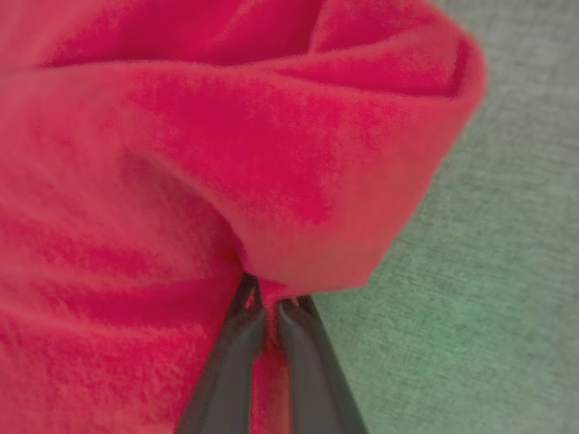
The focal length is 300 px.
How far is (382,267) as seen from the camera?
8.7 centimetres

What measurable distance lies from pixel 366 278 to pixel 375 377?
36 millimetres

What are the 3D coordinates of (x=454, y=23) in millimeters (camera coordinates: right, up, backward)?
(36, 42, -67)

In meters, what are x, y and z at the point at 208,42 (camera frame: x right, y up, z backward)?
(-0.019, 0.042, -0.069)

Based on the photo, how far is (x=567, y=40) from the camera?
66 millimetres

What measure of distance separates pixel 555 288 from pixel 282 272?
0.070m

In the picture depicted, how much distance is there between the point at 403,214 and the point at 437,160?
0.049ft

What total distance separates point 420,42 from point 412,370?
9.0 cm

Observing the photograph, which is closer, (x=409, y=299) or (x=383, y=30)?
(x=383, y=30)

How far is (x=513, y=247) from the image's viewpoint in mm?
79

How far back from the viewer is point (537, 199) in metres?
0.075

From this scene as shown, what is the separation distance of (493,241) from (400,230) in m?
0.022

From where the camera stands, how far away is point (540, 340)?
3.32 inches

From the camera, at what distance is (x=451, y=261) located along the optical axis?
83 mm

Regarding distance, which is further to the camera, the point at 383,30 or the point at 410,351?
the point at 410,351

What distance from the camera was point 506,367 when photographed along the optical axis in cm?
8.9

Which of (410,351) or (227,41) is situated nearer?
(227,41)

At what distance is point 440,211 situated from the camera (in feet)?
0.261

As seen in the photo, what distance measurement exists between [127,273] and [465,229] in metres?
0.098

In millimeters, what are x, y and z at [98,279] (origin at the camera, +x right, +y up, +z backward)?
(-62, -21, -92)

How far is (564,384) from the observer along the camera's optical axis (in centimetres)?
8.7
